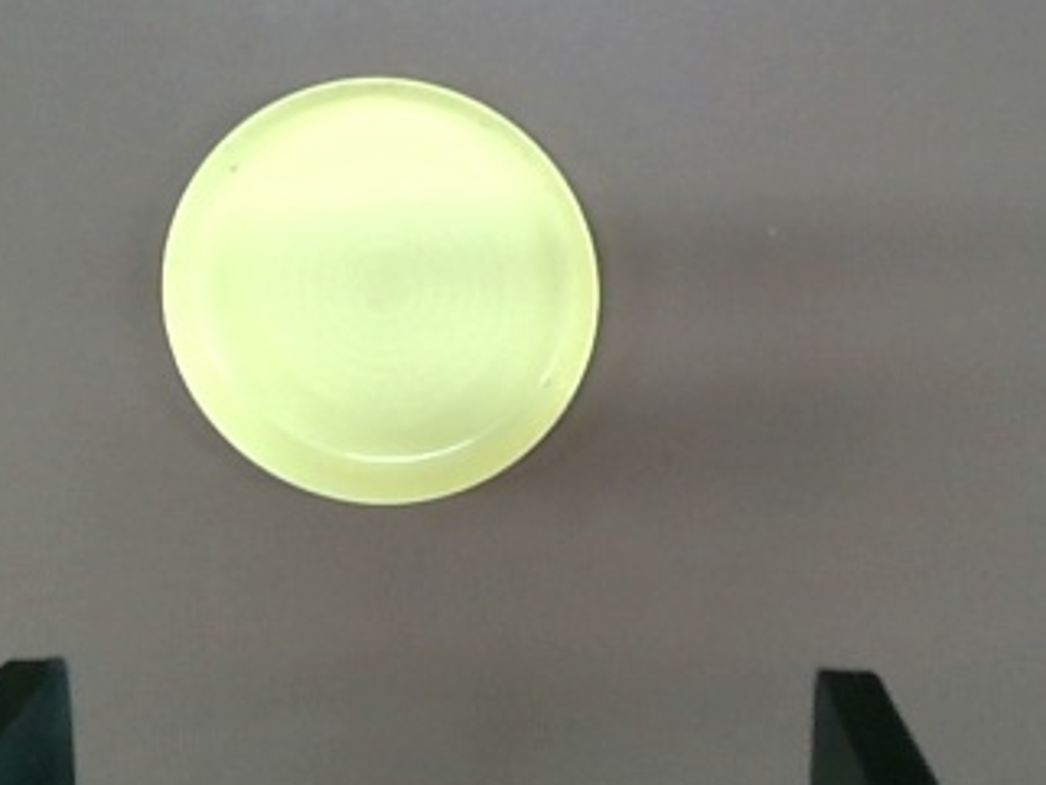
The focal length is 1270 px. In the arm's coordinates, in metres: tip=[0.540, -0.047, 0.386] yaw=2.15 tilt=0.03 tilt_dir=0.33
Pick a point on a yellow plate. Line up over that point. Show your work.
Yellow plate: at (382, 285)
Spot straight below the gripper: (509, 244)
Gap right in the image ≈ -0.055 m
Gap up in the image ≈ -0.018 m
Image right, in the arm's axes = (cos(yaw), sin(yaw)) = (cos(2.15), sin(2.15)) = (-0.547, 0.837)
Image up, in the arm's axes = (-sin(yaw), cos(yaw)) = (-0.837, -0.547)
Move = gap right × image right + gap up × image up = -0.055 × (-0.547, 0.837) + (-0.018) × (-0.837, -0.547) = (0.045, -0.036) m
Target = tip + move = (0.540, -0.047) + (0.045, -0.036) = (0.585, -0.083) m
Distance to move = √(0.045² + (-0.036)²) = 0.058 m
Lined up to begin with (within 0.02 m)? 0.058 ≥ 0.02, so no
